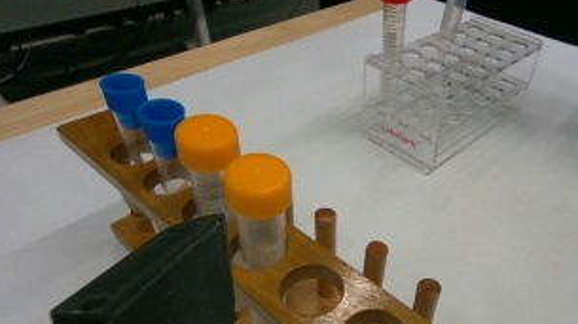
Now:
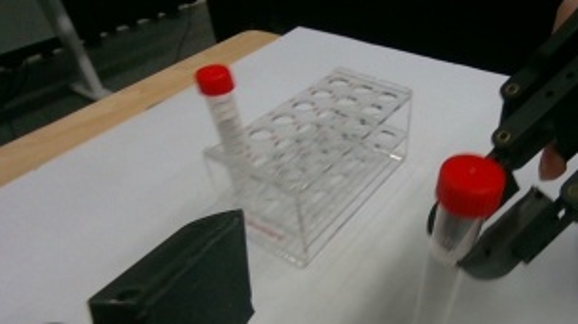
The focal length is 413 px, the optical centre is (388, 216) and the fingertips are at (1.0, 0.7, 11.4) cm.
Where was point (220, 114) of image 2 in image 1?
[388, 26]
